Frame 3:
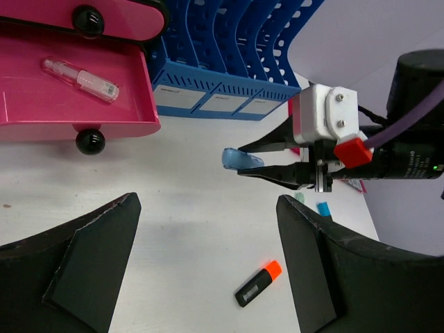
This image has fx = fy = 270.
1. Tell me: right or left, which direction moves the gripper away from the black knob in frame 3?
Right.
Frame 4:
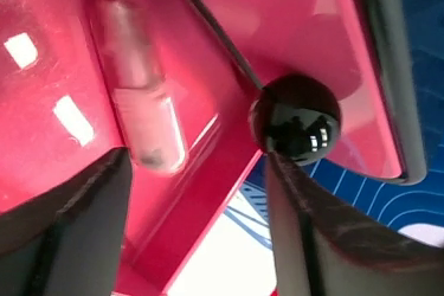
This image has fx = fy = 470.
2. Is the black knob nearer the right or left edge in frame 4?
Right.
